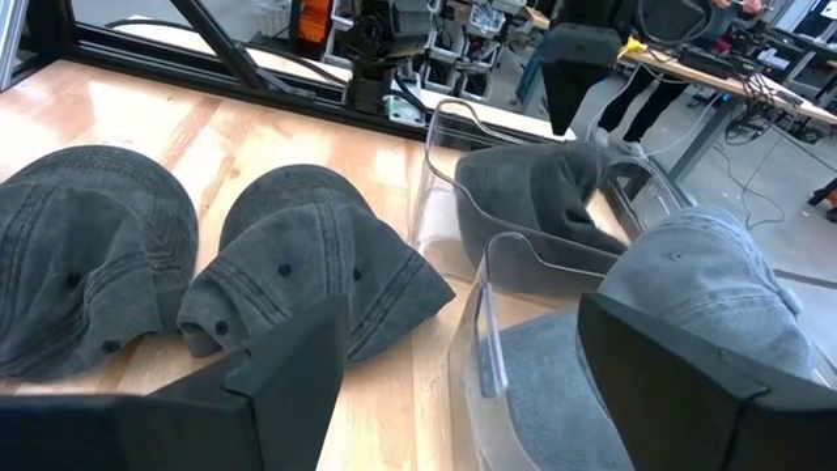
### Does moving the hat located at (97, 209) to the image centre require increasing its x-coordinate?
yes

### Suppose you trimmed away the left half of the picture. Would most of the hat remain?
no

